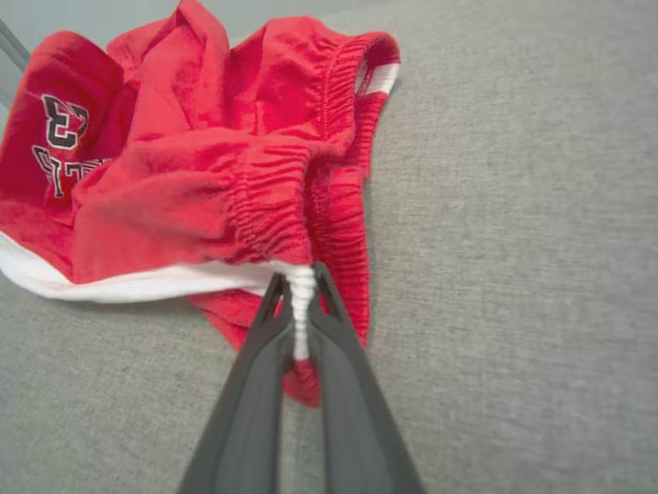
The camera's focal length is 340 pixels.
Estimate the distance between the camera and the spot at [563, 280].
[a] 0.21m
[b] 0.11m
[b] 0.11m
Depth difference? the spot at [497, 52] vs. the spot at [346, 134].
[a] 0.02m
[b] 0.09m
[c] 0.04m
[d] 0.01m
[c] 0.04m
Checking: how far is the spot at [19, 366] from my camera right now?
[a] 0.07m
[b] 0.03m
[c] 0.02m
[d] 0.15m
[d] 0.15m
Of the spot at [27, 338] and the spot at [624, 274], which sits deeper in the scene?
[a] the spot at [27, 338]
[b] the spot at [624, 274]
[a] the spot at [27, 338]
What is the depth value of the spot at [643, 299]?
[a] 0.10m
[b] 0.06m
[a] 0.10m
